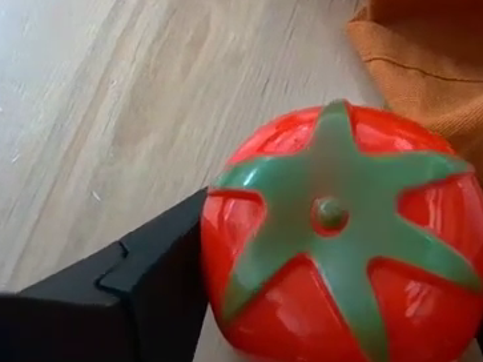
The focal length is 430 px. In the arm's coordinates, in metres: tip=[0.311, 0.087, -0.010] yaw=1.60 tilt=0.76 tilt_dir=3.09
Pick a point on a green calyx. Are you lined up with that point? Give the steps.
Green calyx: at (329, 210)
Going straight down, the gripper lands at: (339, 209)
Offset right in the image ~ -0.008 m
Offset up in the image ~ -0.009 m
Image right, in the arm's axes = (cos(yaw), sin(yaw)) = (cos(1.60), sin(1.60)) = (-0.029, 1.000)
Image up, in the arm's axes = (-sin(yaw), cos(yaw)) = (-1.000, -0.029)
Move = offset right * image right + offset up * image up = -0.008 * (-0.029, 1.000) + (-0.009) * (-1.000, -0.029) = (0.009, -0.008) m
Goal = tip + move = (0.311, 0.087) + (0.009, -0.008) = (0.320, 0.079) m
Distance to move = sqrt(0.009**2 + (-0.008)**2) = 0.012 m
Lined up (within 0.02 m)? 0.012 < 0.02, so yes
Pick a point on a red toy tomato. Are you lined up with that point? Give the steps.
Red toy tomato: at (345, 240)
Going straight down, the gripper lands at: (339, 209)
Offset right in the image ~ -0.005 m
Offset up in the image ~ -0.014 m
Image right, in the arm's axes = (cos(yaw), sin(yaw)) = (cos(1.60), sin(1.60)) = (-0.029, 1.000)
Image up, in the arm's axes = (-sin(yaw), cos(yaw)) = (-1.000, -0.029)
Move = offset right * image right + offset up * image up = -0.005 * (-0.029, 1.000) + (-0.014) * (-1.000, -0.029) = (0.014, -0.005) m
Goal = tip + move = (0.311, 0.087) + (0.014, -0.005) = (0.325, 0.082) m
Distance to move = sqrt(0.014**2 + (-0.005)**2) = 0.015 m
Lined up (within 0.02 m)? 0.015 < 0.02, so yes
